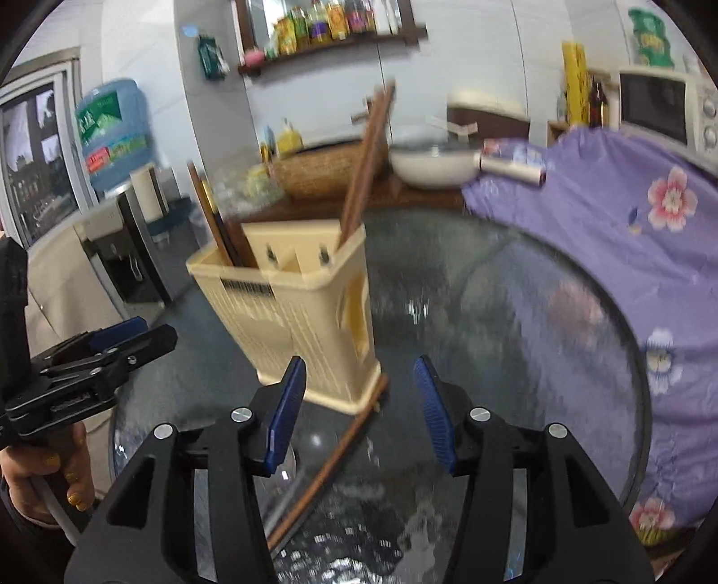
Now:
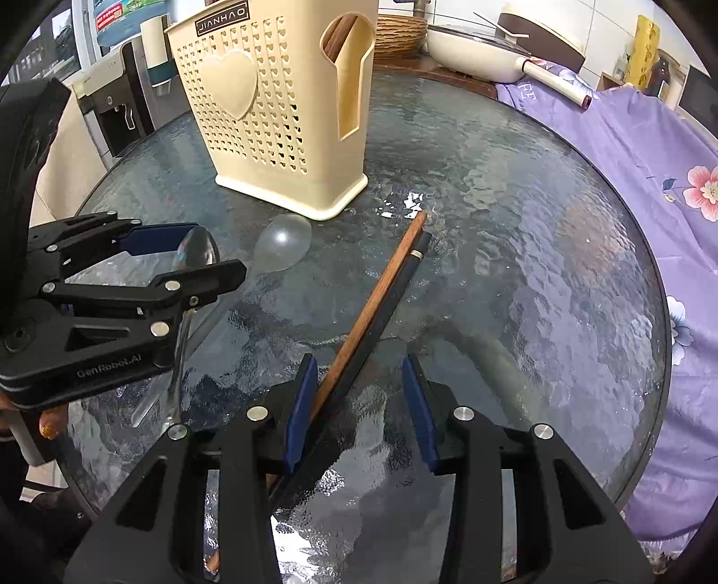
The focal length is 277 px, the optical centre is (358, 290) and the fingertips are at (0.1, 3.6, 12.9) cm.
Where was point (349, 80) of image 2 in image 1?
[353, 307]
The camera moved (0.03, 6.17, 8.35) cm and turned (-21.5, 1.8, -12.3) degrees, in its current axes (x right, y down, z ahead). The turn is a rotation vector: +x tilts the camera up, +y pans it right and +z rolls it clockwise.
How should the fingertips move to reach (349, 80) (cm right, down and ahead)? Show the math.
Match in image 1: (353, 307)
Lens distortion: too large to triangulate
Depth by eye: about 12.8 cm
Right of the camera: about -0.5 cm
Down from the camera: about -12.3 cm
Offset = (right, down, depth) - fingertips = (-0.5, -12.3, 12.8) - (0.1, 3.6, 12.9) = (-0.6, -15.9, -0.1) cm
Between the fingers? no
